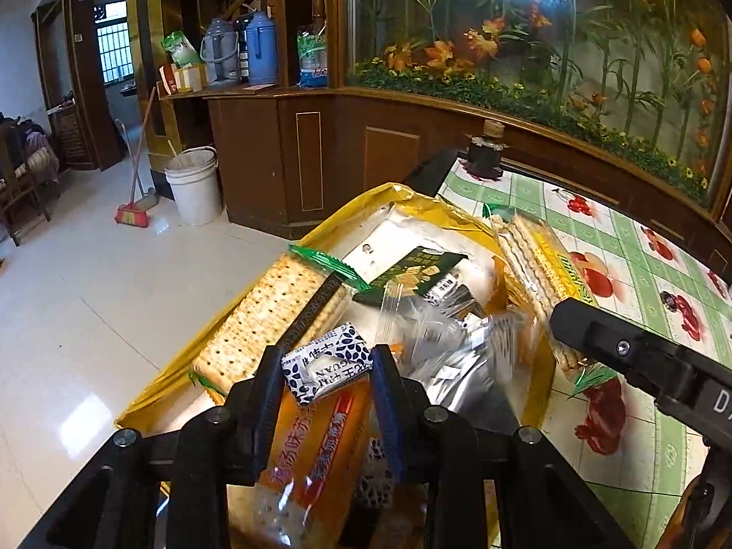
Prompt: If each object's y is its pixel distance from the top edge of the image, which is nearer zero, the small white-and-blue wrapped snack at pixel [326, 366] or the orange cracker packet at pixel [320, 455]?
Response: The small white-and-blue wrapped snack

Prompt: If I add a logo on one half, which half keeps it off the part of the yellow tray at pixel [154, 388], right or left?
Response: Right

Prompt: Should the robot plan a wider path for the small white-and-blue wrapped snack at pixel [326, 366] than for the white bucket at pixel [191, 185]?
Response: No

